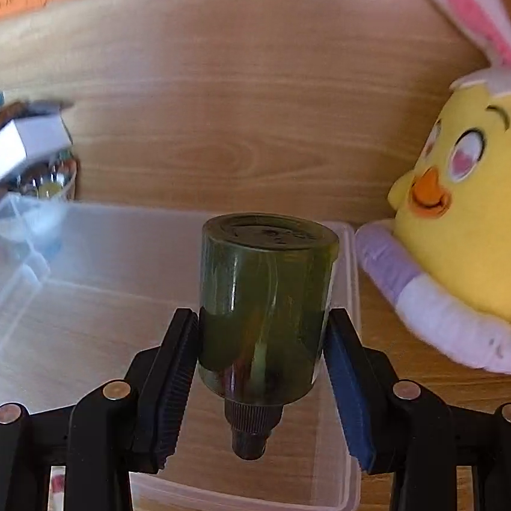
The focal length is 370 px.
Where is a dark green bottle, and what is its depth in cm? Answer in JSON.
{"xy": [266, 267], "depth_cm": 9.2}
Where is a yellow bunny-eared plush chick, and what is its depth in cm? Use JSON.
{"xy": [499, 208], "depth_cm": 15.0}
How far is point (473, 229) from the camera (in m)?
0.161
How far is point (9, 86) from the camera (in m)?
0.300
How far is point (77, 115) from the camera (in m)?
0.312
